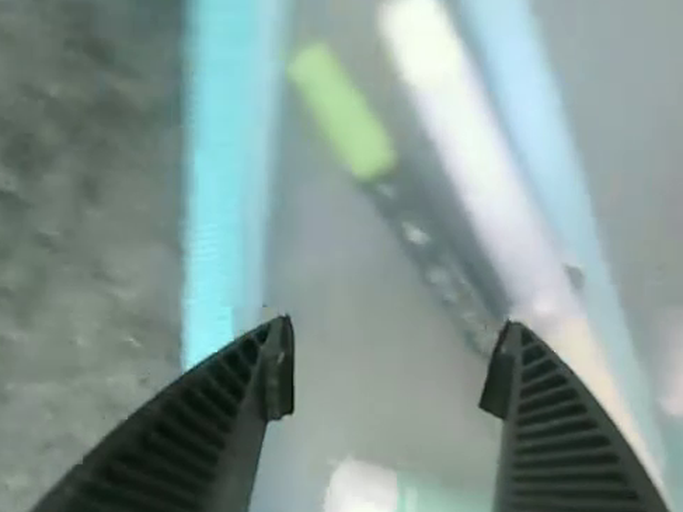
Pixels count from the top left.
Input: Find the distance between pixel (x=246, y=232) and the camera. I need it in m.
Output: 0.138 m
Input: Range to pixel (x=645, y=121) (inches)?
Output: 5.1 in
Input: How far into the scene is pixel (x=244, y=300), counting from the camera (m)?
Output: 0.145 m
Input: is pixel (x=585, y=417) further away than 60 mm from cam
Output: yes
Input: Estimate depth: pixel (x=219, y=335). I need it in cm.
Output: 14.8 cm
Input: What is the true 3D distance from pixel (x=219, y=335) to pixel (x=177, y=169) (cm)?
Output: 4.1 cm
